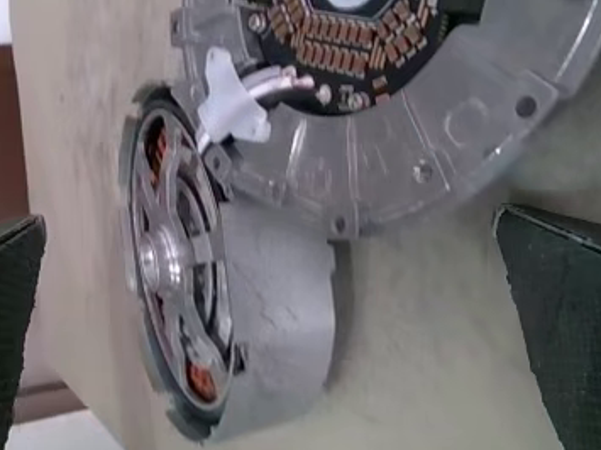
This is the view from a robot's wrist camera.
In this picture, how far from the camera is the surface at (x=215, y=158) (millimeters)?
About 138 mm
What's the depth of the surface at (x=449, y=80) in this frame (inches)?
About 3.9 in
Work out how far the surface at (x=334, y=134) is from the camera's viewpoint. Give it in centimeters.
About 11.7 cm
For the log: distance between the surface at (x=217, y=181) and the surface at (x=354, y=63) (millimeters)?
About 41 mm
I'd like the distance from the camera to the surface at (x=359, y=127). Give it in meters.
About 0.113 m
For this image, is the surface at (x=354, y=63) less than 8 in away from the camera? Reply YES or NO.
YES
